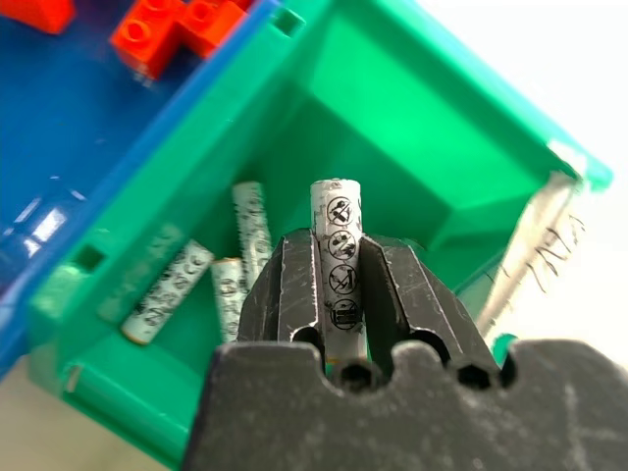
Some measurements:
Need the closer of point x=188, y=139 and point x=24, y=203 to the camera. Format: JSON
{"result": "point x=188, y=139"}
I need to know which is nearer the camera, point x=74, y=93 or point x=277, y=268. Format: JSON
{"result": "point x=277, y=268"}
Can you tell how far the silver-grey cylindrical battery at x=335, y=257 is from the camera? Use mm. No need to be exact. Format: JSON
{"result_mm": 98}
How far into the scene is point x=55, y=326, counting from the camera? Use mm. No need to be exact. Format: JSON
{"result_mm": 95}
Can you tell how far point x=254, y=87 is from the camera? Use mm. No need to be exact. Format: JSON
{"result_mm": 111}
